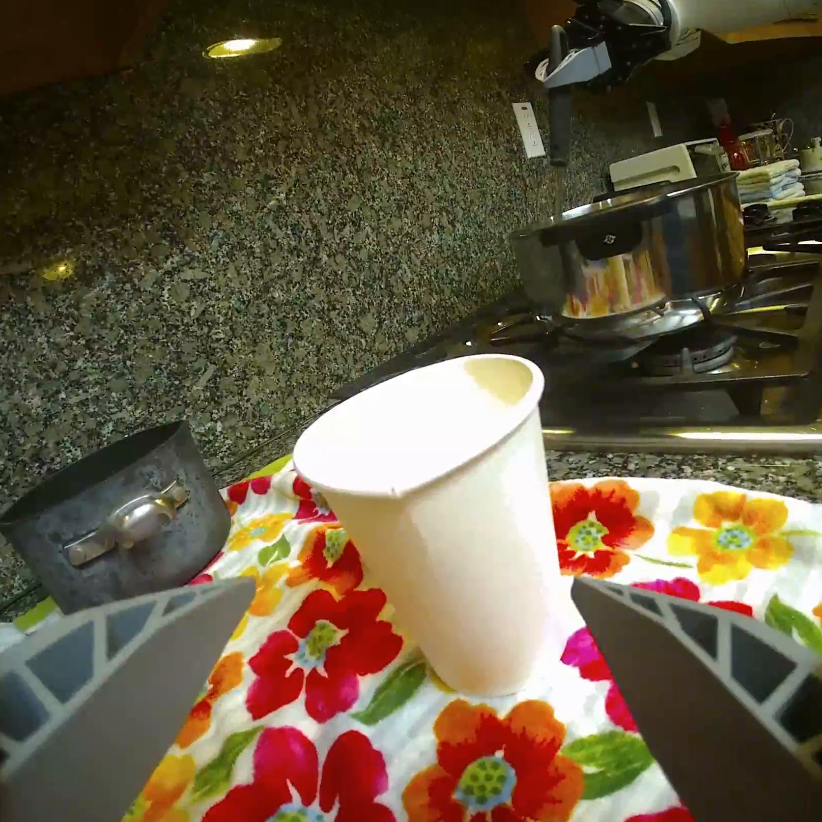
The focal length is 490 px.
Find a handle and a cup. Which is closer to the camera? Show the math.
Handle: at (147, 513), depth ≈ 30.5 cm
Cup: at (414, 502), depth ≈ 12.5 cm
Compare the depths: 12.5 < 30.5
Closer: cup
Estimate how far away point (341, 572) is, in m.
0.28
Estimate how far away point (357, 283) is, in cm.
68.5
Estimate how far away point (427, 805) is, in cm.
14.9
